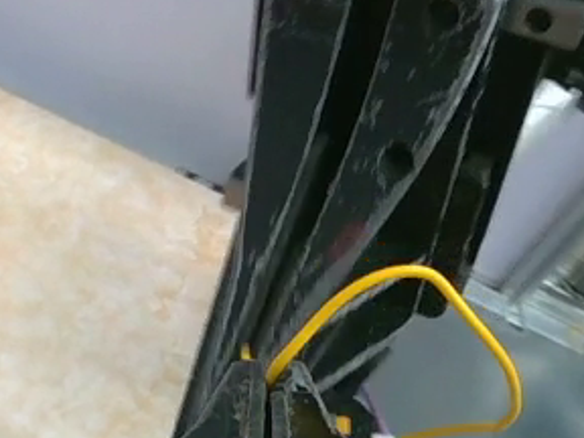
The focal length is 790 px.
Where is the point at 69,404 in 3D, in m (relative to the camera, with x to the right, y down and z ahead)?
(-0.151, 0.126, 0.525)

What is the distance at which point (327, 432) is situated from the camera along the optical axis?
104 millimetres

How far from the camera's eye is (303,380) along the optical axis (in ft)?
0.431

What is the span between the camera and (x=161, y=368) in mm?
587

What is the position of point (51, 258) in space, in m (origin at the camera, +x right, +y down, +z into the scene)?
(-0.189, 0.031, 0.617)

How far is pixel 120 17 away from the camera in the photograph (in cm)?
78.2

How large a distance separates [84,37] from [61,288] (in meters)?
0.310

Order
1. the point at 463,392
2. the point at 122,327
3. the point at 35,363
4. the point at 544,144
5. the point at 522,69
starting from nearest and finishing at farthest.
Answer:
the point at 522,69 < the point at 35,363 < the point at 122,327 < the point at 463,392 < the point at 544,144

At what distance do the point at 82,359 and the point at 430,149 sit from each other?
43.6 centimetres

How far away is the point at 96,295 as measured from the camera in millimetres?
612

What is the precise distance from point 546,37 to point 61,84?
2.352 ft

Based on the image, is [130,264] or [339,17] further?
[130,264]

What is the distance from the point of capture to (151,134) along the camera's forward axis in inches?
33.58

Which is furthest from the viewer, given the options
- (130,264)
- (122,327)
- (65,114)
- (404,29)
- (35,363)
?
(65,114)

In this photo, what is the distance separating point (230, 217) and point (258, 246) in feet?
1.926

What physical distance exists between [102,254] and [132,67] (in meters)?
0.244

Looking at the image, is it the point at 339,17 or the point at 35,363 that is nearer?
the point at 339,17

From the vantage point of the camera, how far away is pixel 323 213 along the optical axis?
182mm

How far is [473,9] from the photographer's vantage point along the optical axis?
16.9 centimetres

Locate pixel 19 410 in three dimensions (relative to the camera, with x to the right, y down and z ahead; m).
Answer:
(-0.178, 0.125, 0.503)

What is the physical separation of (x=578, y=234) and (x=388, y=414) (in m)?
0.309

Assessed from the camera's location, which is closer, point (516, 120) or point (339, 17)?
point (339, 17)

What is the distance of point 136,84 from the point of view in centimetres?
82.2
